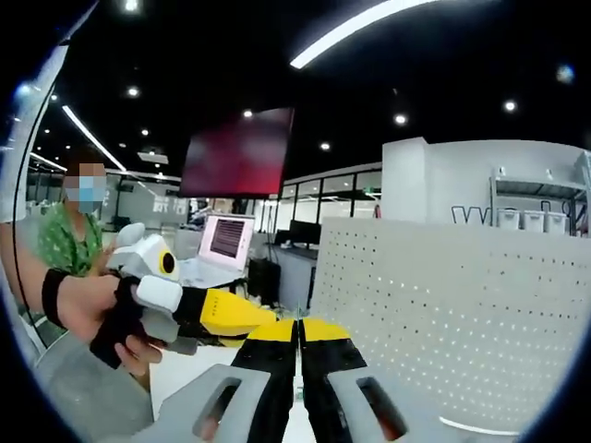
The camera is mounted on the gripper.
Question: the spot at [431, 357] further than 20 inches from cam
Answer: nope

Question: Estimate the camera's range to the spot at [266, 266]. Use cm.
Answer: 255 centimetres

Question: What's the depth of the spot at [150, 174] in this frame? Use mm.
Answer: 4807 millimetres

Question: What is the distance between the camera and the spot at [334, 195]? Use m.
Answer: 4.46 metres

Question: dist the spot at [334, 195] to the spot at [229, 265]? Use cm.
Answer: 397 centimetres

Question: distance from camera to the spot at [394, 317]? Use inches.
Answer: 12 inches

